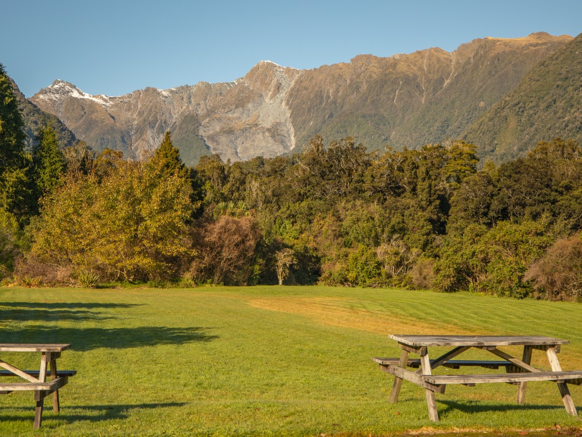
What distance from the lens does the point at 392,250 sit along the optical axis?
44.3 meters

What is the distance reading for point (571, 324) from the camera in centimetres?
2080

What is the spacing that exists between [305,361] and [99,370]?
4.34m

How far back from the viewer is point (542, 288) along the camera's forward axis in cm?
3437

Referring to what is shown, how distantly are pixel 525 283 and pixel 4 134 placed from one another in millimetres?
40537

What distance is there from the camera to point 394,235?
46.1 meters

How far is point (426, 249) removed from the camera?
4512 centimetres

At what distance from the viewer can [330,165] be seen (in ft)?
192

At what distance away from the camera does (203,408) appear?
286 inches

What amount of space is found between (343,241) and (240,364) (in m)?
37.4

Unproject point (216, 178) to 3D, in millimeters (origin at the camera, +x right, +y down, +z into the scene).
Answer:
(-8547, -4552, 62589)

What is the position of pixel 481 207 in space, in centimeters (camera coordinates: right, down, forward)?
(1515, -91, 4468)

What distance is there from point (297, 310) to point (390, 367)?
52.5 feet

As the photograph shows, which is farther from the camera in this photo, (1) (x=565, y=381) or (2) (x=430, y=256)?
(2) (x=430, y=256)

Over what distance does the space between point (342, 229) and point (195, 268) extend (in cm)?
1623

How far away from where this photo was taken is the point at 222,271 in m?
39.0

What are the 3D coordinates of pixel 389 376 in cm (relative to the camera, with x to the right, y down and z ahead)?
(191, 307, 1084)

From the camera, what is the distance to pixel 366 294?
34710 millimetres

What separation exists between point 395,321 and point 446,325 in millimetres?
1861

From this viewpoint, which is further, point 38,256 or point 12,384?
point 38,256

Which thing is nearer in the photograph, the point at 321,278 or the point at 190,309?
the point at 190,309

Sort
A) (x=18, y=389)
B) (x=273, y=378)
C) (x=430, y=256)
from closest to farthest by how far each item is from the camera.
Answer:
(x=18, y=389) < (x=273, y=378) < (x=430, y=256)

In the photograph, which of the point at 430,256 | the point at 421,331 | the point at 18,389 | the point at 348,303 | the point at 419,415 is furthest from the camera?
the point at 430,256
